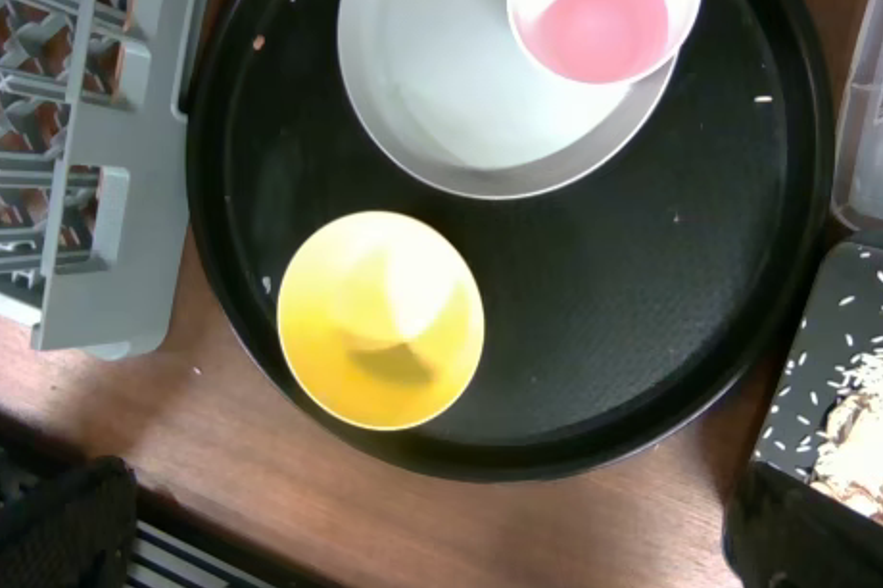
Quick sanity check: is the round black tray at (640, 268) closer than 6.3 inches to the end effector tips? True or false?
False

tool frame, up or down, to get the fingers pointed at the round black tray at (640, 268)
Down

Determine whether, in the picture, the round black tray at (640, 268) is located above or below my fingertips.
Above

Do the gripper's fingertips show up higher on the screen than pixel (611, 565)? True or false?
True

